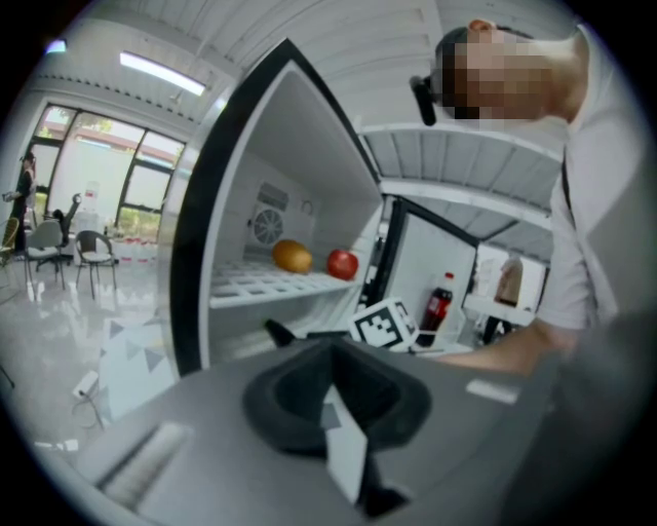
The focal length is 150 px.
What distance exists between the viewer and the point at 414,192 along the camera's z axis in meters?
0.622

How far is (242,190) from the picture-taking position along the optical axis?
27.5 centimetres

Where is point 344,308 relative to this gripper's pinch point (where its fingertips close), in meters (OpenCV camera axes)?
(0.032, 0.076, 0.315)

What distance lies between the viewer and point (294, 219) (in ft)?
1.375

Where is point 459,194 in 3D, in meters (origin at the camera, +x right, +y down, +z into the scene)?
(1.038, -0.550, 0.974)

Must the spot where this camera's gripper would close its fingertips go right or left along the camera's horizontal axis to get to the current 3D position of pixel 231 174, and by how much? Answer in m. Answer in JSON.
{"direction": "left", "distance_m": 0.079}

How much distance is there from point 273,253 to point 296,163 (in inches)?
7.64

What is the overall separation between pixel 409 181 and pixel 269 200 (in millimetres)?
1295

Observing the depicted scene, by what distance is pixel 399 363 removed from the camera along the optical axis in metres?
0.065

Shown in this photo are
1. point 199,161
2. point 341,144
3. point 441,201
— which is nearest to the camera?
point 199,161

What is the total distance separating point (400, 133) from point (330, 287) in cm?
103.1

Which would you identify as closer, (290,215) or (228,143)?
(228,143)

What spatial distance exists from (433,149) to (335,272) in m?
1.060

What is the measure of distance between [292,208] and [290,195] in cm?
3.4

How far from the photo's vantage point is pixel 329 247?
18.24 inches

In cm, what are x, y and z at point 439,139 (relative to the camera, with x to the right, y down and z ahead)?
(63.7, -72.2, 64.4)

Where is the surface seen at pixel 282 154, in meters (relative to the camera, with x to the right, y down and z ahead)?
(-0.093, -0.211, 0.259)

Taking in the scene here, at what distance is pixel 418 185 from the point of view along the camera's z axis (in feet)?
3.722

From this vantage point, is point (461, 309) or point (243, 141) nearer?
point (243, 141)

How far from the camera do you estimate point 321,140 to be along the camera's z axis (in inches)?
8.07

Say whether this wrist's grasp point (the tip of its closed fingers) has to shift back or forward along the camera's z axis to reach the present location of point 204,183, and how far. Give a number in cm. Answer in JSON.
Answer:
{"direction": "back", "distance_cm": 3.2}

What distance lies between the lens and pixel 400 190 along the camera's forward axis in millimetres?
658

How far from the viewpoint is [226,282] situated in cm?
15.1

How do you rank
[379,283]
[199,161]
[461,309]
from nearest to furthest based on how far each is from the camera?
[199,161] < [379,283] < [461,309]

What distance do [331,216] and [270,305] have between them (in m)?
0.319

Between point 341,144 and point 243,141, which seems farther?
point 341,144

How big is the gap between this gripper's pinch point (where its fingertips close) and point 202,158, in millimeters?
155
